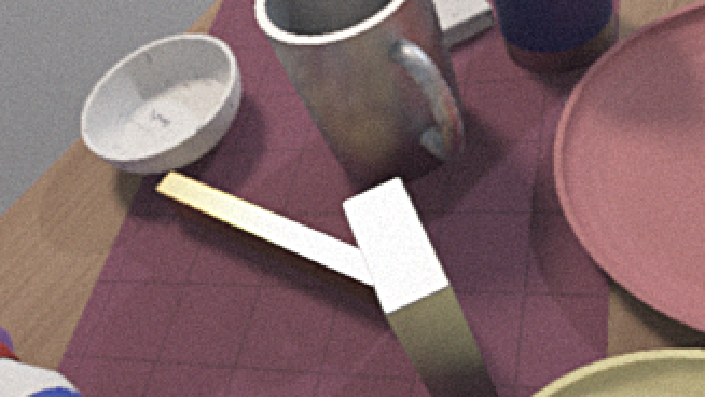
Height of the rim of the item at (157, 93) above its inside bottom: 23 mm
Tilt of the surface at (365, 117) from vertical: 1°
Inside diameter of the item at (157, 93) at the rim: 85 mm
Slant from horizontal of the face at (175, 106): 0°
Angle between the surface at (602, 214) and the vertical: 68°
